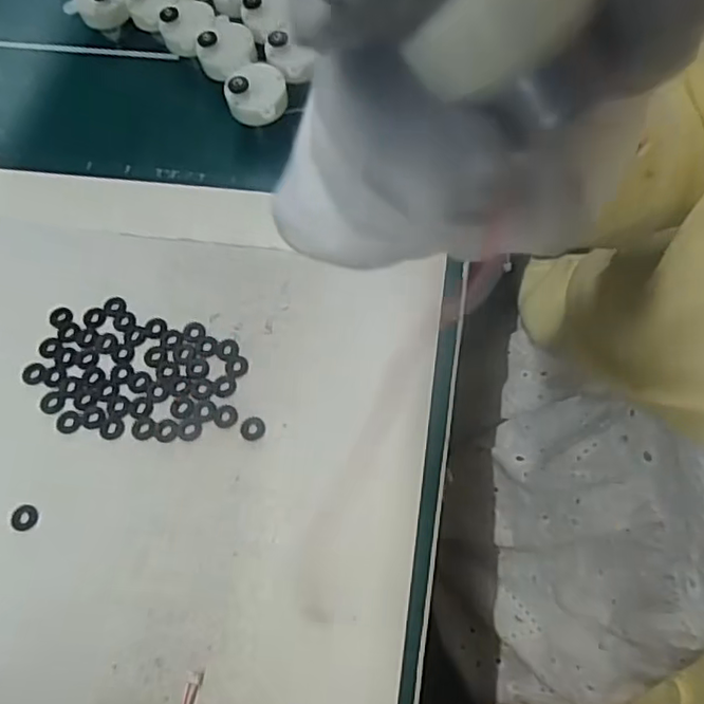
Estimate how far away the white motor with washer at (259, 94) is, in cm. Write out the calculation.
Edges: (257, 61), (257, 127)
Real span ≈ 3.4 cm
Span in pixels = 127 − 61 = 66 px
Focal length ≈ 640 px
Distance = focal length × real span ÷ span in pixels = 640 × 3.4 ÷ 66 = 33.0 cm
